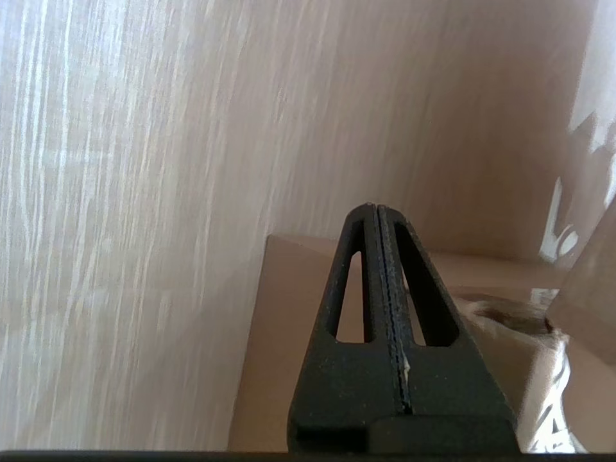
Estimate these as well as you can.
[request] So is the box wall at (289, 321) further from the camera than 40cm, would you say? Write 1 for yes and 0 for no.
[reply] 0
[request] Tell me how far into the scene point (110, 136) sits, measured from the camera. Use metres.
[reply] 0.154m from the camera.
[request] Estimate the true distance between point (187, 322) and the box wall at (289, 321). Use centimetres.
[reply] About 4.4cm apart.
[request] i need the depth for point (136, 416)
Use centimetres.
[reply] Roughly 18.0cm.
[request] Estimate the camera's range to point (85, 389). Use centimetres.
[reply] 16.5cm from the camera.
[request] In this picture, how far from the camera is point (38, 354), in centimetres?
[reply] The depth is 15.3cm.
